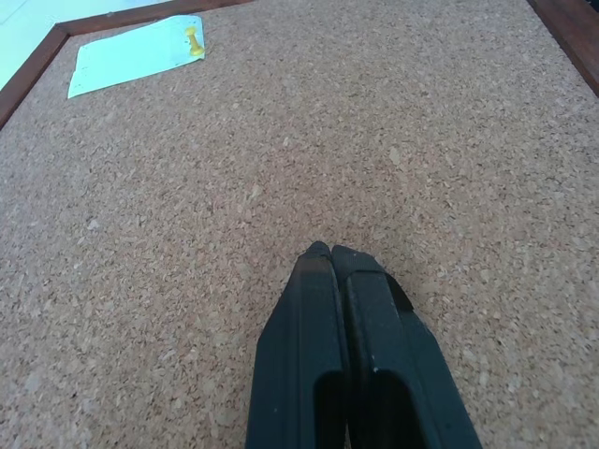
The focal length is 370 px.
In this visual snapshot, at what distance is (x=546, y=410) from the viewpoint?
0.255 ft

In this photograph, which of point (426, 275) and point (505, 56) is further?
point (505, 56)

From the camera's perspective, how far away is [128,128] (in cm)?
16.5

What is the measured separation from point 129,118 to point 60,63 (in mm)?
95

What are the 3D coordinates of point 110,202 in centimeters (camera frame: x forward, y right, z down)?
(13.8, -7.2, -0.9)

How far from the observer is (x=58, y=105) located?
189 millimetres

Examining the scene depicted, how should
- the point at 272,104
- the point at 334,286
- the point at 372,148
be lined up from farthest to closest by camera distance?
the point at 272,104 → the point at 372,148 → the point at 334,286

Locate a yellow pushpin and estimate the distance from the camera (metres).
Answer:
(194,39), 0.203 metres

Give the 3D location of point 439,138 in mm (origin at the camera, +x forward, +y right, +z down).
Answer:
(127, 48, -30)

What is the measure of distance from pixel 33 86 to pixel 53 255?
5.37 inches

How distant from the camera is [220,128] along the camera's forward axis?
15.2 cm

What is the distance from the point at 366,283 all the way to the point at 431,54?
122 millimetres

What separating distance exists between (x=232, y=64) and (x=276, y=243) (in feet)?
0.365

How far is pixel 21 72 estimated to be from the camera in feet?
0.707

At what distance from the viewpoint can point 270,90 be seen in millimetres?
162

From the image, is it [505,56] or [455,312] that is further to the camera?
[505,56]

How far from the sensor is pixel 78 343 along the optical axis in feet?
0.350

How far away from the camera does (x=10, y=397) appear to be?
0.101 meters
